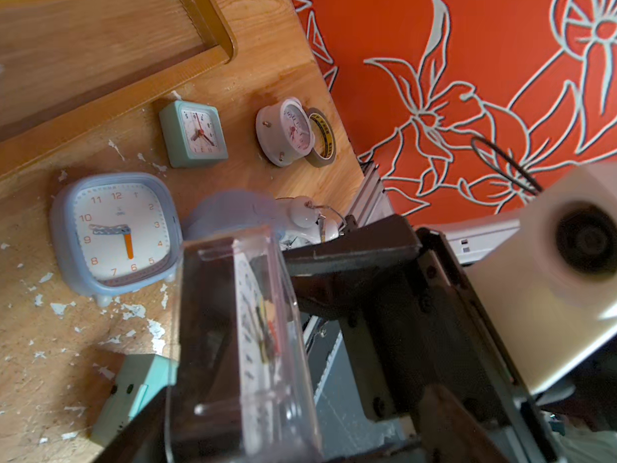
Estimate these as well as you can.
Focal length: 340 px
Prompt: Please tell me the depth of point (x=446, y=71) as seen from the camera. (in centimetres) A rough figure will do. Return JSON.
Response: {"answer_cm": 67}

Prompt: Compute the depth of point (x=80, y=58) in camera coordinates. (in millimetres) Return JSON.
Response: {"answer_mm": 288}

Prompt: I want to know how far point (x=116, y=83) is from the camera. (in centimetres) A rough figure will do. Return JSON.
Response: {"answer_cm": 31}

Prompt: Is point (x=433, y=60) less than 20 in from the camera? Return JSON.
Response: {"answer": false}

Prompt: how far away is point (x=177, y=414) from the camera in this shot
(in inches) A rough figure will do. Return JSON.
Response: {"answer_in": 3}

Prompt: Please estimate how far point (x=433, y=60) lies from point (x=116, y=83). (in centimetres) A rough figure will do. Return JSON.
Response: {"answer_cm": 59}

